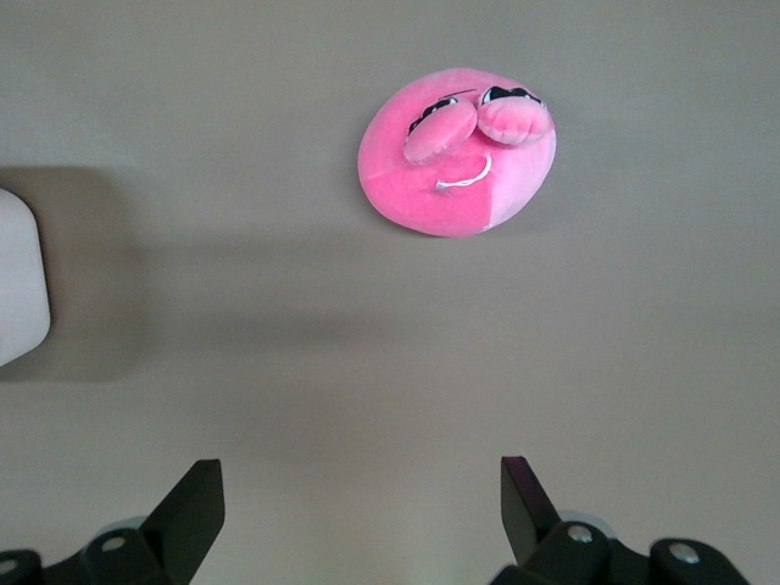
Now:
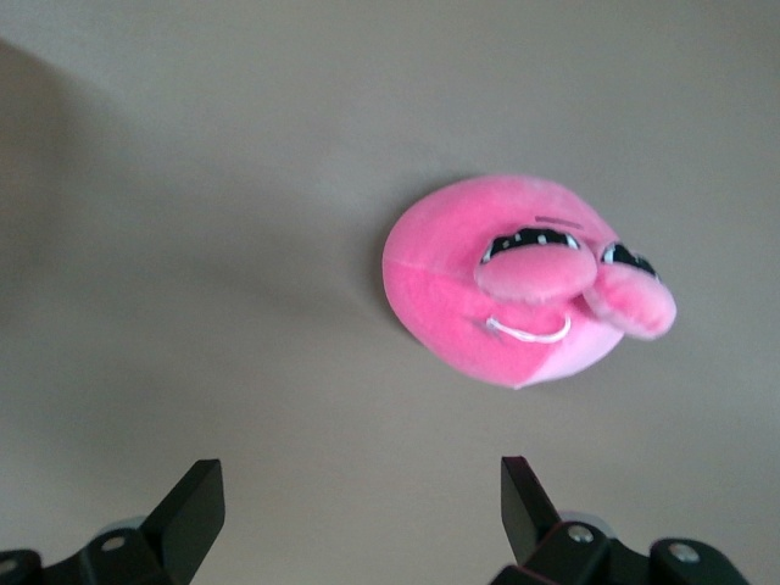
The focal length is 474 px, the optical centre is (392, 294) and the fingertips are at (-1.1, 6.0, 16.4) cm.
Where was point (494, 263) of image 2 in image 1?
[409, 140]
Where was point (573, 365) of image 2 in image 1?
[517, 188]
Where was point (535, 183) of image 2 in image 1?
[434, 76]
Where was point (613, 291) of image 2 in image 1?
[495, 119]
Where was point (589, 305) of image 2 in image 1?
[491, 138]
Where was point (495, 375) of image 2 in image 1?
[468, 223]
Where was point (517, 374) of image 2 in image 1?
[480, 214]
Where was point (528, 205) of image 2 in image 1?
[430, 93]
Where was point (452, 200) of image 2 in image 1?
[381, 117]
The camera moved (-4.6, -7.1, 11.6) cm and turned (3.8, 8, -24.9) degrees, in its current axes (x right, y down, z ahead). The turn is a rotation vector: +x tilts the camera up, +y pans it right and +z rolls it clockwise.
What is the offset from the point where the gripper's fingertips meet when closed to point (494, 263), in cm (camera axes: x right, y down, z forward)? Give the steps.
Match in image 1: (409, 140)
Lens distortion: small
With the camera's turn undone = (409, 140) rotated by (-3.8, -8, 24.9) degrees = (400, 181)
Parallax in x = 400 - 494 = -94 px
Pixels from centre = 400 - 392 = 8 px
Depth = (focal length * move right - pixels from centre * move ahead) / parallax = (474 * (-4.6) - 8 * 11.6) / (-94) = (-2180.4 - 92.8) / (-94) = -2273.2 / (-94) = 24.2 cm
Right of the camera = (x - centre x) * depth / focal length = (494 - 392) * 24.2 / 474 = 5.2 cm
Down from the camera = (y - centre y) * depth / focal length = (263 - 294) * 24.2 / 474 = -1.6 cm
From the fingertips = (right, down, depth) - fingertips = (5.2, -1.6, 24.2) - (-1.1, 6.0, 16.4) = (6.3, -7.6, 7.8) cm
Would closing now pinch that exact spot? no
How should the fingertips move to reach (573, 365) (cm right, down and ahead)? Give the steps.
Match in image 1: (517, 188)
Lens distortion: small
With the camera's turn undone = (517, 188) rotated by (-3.8, -8, 24.9) degrees = (474, 268)
Parallax in x = 474 - 573 = -99 px
Pixels from centre = 474 - 392 = 82 px
Depth = (focal length * move right - pixels from centre * move ahead) / parallax = (474 * (-4.6) - 82 * 11.6) / (-99) = (-2180.4 - 951.2) / (-99) = -3131.6 / (-99) = 31.6 cm
Right of the camera = (x - centre x) * depth / focal length = (573 - 392) * 31.6 / 474 = 12.1 cm
Down from the camera = (y - centre y) * depth / focal length = (365 - 294) * 31.6 / 474 = 4.7 cm
From the fingertips = (right, down, depth) - fingertips = (12.1, 4.7, 31.6) - (-1.1, 6.0, 16.4) = (13.2, -1.3, 15.2) cm
Would closing now pinch that exact spot? no
